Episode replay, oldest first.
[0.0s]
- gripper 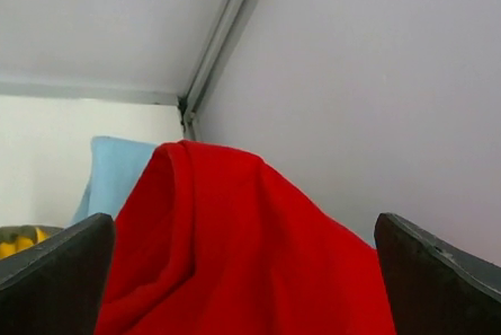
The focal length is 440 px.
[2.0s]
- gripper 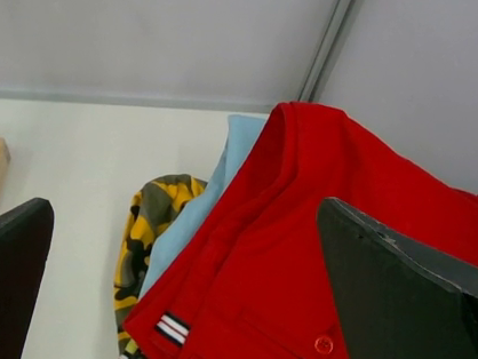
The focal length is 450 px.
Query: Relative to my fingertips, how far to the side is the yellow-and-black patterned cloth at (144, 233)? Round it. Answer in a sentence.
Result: With respect to the gripper tips, the lateral displacement of the yellow-and-black patterned cloth at (144, 233) is 0.05 m to the left.
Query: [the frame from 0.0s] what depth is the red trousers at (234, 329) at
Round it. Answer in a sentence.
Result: The z-distance from the camera to the red trousers at (234, 329) is 0.25 m.
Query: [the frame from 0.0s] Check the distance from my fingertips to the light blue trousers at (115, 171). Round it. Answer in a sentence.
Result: The distance from the fingertips to the light blue trousers at (115, 171) is 0.19 m.
